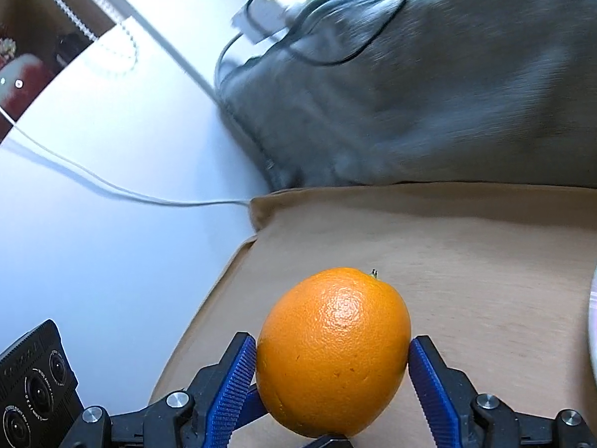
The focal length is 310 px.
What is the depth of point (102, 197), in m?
0.29
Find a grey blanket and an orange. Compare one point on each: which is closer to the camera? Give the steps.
Grey blanket: pixel (560, 105), depth ≈ 13.2 cm
Orange: pixel (333, 341), depth ≈ 10.2 cm
Depths: 10.2 < 13.2
Closer to the camera: orange
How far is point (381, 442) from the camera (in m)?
0.19
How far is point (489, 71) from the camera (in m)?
0.15
